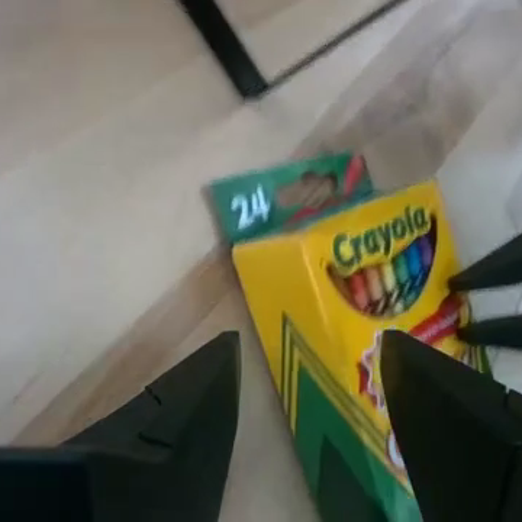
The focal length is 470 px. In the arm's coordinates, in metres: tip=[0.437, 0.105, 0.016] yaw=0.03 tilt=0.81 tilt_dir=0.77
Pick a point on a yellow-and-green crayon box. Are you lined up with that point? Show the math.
Yellow-and-green crayon box: pixel (347, 263)
Where the gripper would land if lowered straight down: (264, 346)
Error right in the picture ≈ 0.016 m
Error up in the picture ≈ 0.022 m
Picture right, in the arm's axes = (cos(yaw), sin(yaw)) = (cos(0.03), sin(0.03)) = (1.000, 0.030)
Picture up, in the arm's axes = (-sin(yaw), cos(yaw)) = (-0.030, 1.000)
Move = error right × picture right + error up × picture up = 0.016 × (1.000, 0.030) + 0.022 × (-0.030, 1.000) = (0.015, 0.022) m
Target = tip + move = (0.437, 0.105) + (0.015, 0.022) = (0.452, 0.127) m
Distance to move = √(0.015² + 0.022²) = 0.027 m
Lined up (within 0.02 m)? 0.027 ≥ 0.02, so no
